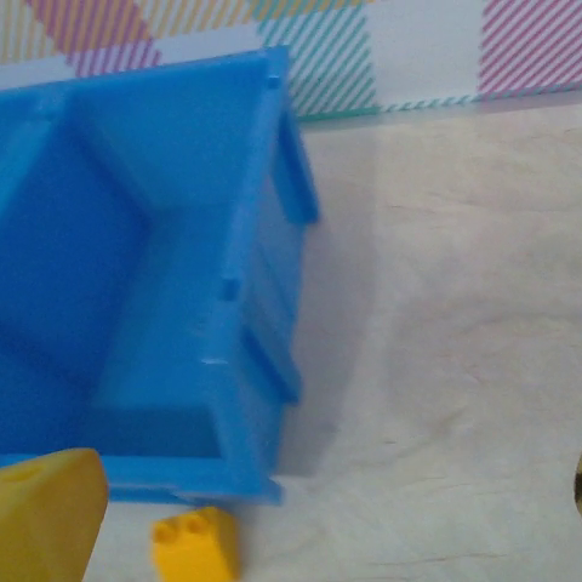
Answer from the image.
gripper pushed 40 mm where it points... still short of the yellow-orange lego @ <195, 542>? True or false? true
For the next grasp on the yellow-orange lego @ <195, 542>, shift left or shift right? left
